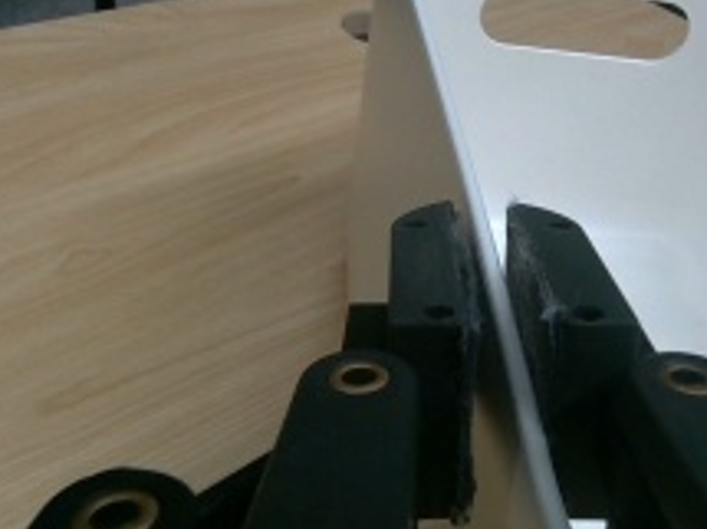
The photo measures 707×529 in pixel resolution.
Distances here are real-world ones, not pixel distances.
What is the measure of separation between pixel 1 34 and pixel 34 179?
0.433ft

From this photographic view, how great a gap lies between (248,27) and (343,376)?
0.403 metres

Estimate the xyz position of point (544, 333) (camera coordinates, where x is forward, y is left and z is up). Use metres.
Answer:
(0.079, -0.021, -0.008)

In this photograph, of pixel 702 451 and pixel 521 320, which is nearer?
pixel 702 451

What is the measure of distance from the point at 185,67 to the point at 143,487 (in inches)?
14.35

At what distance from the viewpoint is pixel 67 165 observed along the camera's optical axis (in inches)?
12.84

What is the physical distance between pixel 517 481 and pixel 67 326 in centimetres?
21.9

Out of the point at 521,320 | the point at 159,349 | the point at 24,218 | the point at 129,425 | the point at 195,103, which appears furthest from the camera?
the point at 195,103

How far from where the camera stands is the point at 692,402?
0.065 metres

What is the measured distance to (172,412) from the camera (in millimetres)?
240

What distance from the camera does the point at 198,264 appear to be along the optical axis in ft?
0.955

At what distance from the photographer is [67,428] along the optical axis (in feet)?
0.763

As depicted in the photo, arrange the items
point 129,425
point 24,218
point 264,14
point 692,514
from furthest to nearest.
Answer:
point 264,14 > point 24,218 > point 129,425 > point 692,514

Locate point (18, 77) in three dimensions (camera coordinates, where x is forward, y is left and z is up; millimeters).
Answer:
(373, 168, 95)

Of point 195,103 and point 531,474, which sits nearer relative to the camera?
point 531,474

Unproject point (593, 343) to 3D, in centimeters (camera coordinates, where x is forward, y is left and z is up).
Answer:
(7.4, -2.6, -0.8)

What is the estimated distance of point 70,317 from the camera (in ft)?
0.869

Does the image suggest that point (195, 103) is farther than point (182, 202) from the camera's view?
Yes

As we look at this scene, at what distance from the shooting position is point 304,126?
0.371 meters

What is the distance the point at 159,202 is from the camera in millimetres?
315

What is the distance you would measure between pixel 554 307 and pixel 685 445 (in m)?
0.022

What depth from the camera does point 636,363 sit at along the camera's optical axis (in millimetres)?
73

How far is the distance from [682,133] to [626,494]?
0.261 meters
